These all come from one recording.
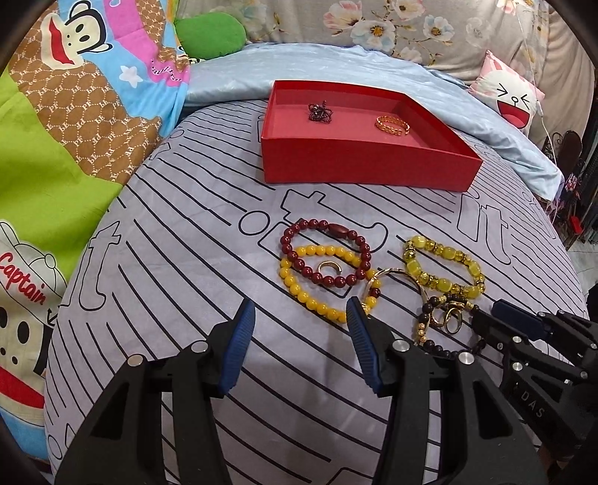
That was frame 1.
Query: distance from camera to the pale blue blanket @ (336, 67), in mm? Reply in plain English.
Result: Along the camera's viewing axis, the pale blue blanket @ (336, 67) is 483 mm out.
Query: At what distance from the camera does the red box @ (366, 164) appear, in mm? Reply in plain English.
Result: The camera sees the red box @ (366, 164) at a depth of 195 mm.
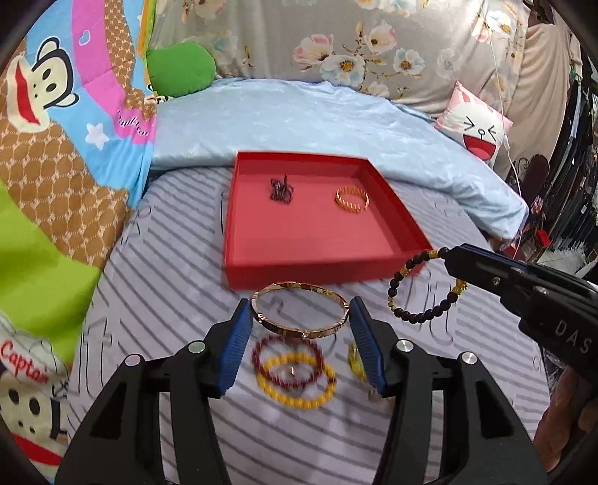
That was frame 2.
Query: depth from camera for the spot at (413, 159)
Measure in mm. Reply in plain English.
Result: The camera is separated from the spot at (413, 159) by 497 mm.
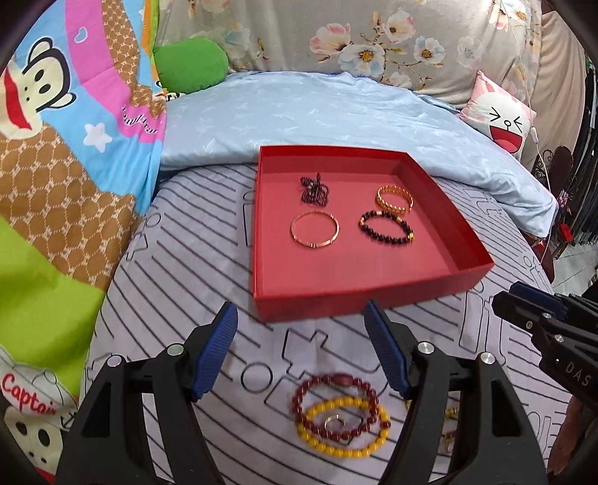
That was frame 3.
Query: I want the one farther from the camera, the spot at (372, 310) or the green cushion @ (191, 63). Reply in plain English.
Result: Of the pair the spot at (372, 310) and the green cushion @ (191, 63), the one farther out is the green cushion @ (191, 63).
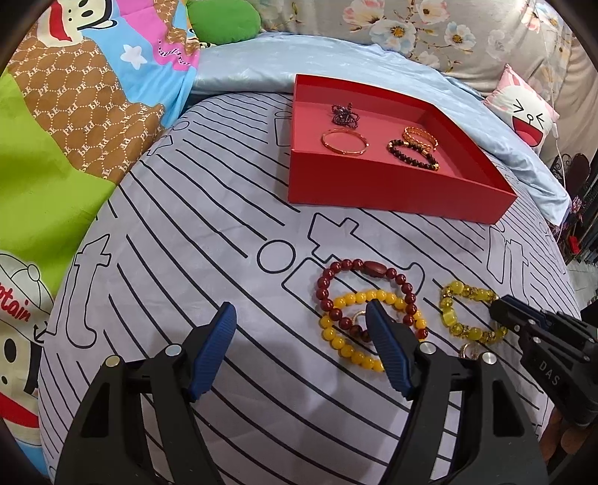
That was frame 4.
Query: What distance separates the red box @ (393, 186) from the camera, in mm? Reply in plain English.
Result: The depth of the red box @ (393, 186) is 161 mm.
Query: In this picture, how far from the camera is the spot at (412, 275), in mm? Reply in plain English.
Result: Seen from the camera, the spot at (412, 275) lies at a depth of 153 mm.
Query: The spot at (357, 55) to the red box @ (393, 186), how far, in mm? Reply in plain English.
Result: The distance from the spot at (357, 55) to the red box @ (393, 186) is 760 mm.
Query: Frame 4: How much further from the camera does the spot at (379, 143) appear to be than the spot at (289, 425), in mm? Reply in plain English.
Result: Taking the spot at (289, 425) as the reference, the spot at (379, 143) is farther away by 164 mm.
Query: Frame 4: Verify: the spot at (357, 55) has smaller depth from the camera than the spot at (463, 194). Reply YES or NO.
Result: NO
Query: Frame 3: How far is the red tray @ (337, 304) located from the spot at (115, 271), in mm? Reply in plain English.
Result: The distance from the red tray @ (337, 304) to the spot at (115, 271) is 249 mm.
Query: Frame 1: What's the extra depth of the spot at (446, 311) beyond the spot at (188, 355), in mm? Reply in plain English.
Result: The spot at (446, 311) sits deeper in the scene than the spot at (188, 355), by 70 mm.
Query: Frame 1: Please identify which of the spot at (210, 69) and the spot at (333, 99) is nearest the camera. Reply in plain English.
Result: Out of the spot at (210, 69) and the spot at (333, 99), closest to the camera is the spot at (333, 99).
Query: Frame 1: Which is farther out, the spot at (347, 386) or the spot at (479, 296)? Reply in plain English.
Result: Of the spot at (347, 386) and the spot at (479, 296), the camera is farther from the spot at (479, 296).
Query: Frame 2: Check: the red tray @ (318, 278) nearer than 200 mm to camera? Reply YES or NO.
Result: NO
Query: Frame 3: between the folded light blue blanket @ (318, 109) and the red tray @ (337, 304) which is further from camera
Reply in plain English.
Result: Depth comparison of the folded light blue blanket @ (318, 109) and the red tray @ (337, 304): the farther is the folded light blue blanket.
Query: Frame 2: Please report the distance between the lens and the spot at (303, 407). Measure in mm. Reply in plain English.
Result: Looking through the camera, the spot at (303, 407) is about 163 mm away.
